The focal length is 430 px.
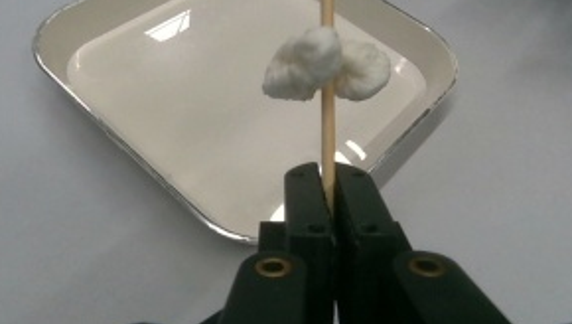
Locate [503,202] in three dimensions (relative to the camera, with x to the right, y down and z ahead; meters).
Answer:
(0.094, 0.018, 0.185)

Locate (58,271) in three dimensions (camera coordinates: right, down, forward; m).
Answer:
(-0.078, 0.038, 0.144)

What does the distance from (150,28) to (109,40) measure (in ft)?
0.069

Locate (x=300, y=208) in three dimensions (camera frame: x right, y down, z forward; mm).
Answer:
(3, 9, 83)

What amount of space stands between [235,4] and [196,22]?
0.026m

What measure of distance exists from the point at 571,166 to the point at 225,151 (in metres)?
0.160

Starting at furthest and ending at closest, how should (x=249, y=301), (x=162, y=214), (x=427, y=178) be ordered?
(x=427, y=178) → (x=162, y=214) → (x=249, y=301)

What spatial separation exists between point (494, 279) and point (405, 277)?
0.392 ft

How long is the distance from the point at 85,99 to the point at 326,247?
149mm

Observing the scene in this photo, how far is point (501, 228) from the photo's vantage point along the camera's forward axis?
0.177 meters

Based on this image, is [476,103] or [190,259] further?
[476,103]

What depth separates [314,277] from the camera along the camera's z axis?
0.076 metres

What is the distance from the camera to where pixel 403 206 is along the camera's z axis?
0.177m

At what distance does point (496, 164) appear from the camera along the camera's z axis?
0.197 meters

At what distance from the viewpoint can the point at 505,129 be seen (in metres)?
0.210

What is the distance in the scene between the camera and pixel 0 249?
14.5 centimetres

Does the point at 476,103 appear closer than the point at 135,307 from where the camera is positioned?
No

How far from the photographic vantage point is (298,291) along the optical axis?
0.062 metres

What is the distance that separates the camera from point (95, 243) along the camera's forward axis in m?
0.151

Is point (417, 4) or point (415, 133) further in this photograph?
point (417, 4)

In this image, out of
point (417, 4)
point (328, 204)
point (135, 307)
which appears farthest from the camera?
point (417, 4)

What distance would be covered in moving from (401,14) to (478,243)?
0.118 meters

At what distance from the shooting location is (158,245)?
154 millimetres
